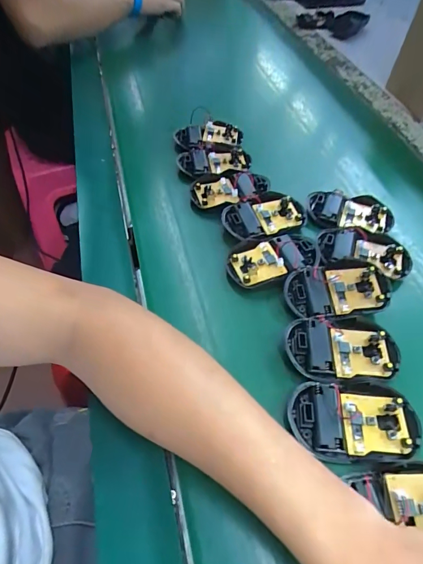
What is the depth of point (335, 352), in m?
0.304
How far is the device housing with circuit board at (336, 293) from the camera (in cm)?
34.5
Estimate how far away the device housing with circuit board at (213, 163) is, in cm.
48.0
